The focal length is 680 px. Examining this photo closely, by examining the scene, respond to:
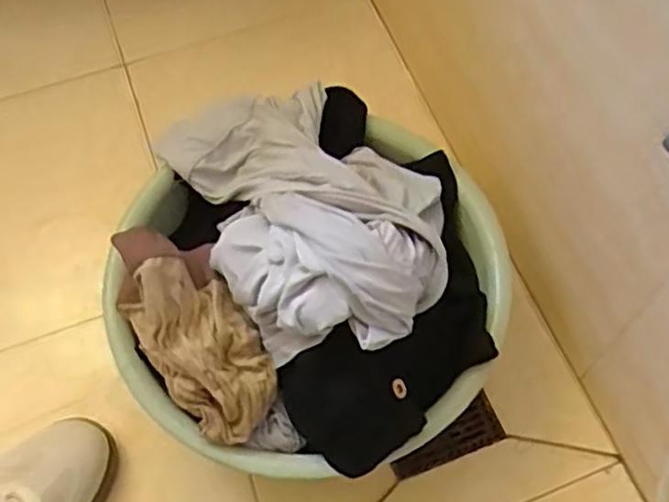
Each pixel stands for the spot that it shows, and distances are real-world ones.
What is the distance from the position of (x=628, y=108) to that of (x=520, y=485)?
12.82 inches

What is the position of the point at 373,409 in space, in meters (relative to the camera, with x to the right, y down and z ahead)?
(0.026, 0.105, 0.447)

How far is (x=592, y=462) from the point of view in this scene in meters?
0.568

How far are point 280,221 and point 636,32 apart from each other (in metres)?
0.247

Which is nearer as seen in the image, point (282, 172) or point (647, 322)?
point (647, 322)

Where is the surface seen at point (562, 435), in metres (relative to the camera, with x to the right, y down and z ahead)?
(0.199, 0.162, 0.584)

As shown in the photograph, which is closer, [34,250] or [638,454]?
[638,454]

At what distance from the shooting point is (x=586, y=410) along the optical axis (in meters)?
0.592

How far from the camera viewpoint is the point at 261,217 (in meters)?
0.497

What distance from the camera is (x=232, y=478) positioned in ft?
1.860

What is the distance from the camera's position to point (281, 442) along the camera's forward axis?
0.487m

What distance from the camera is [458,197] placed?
56.8 centimetres

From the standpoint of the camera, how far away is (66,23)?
87.6 centimetres

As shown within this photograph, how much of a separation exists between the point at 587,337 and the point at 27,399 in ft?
1.606

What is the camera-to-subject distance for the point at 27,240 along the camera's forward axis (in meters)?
0.734

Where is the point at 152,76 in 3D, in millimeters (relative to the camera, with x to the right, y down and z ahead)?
(-214, -206, 822)

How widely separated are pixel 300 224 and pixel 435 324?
0.121 metres

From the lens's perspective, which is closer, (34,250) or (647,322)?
(647,322)

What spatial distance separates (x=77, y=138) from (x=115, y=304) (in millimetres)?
332

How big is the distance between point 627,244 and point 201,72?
55.3 cm

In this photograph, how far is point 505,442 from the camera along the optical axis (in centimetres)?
58.2

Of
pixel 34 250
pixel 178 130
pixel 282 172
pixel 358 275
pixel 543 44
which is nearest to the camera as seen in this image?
pixel 358 275

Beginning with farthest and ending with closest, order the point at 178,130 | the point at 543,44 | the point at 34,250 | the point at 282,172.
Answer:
the point at 34,250 > the point at 178,130 > the point at 282,172 > the point at 543,44
